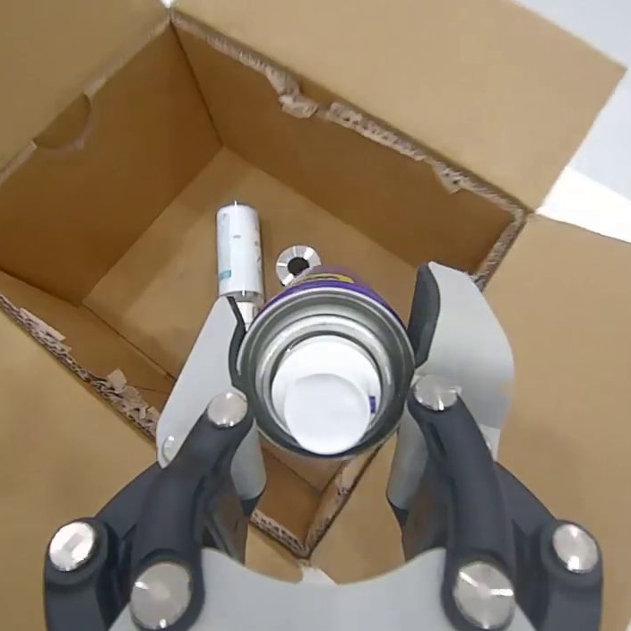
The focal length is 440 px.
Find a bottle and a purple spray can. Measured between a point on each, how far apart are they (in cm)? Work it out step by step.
Bottle: pixel (239, 247), depth ≈ 37.7 cm
Purple spray can: pixel (325, 355), depth ≈ 9.0 cm
Offset in the image plane ≈ 9.3 cm
Depth offset = 37.7 - 9.0 = 28.7 cm
Distance = √(offset in the image plane² + depth offset²) = √(9.3² + 28.7²) = 30.2 cm
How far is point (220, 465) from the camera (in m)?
0.078
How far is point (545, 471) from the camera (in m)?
0.188
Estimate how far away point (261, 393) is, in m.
0.094
